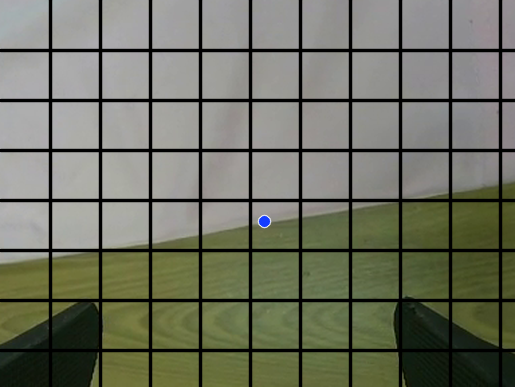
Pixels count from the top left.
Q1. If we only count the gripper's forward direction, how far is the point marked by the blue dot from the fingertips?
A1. About 87 mm, forward only.

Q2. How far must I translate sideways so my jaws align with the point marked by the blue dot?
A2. Around 7 mm right.

